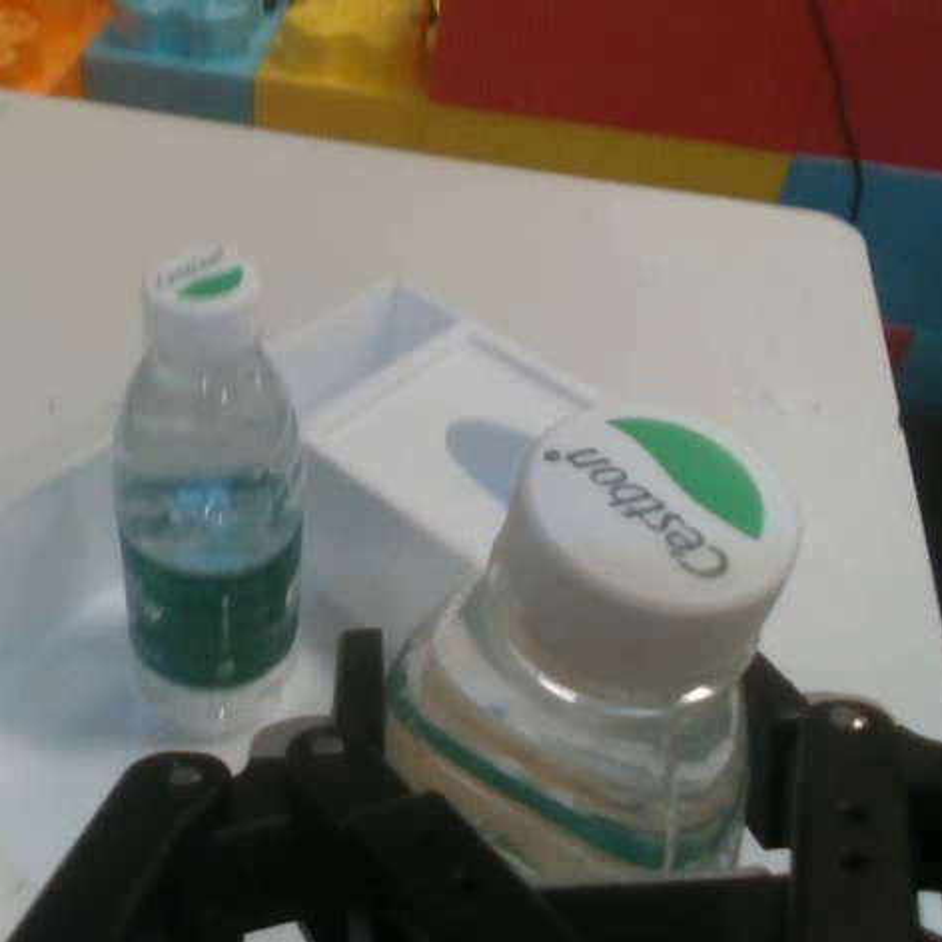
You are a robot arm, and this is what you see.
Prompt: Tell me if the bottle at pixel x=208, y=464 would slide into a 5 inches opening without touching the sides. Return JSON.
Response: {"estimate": true}

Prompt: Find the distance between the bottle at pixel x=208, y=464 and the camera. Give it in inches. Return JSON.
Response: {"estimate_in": 13.7}

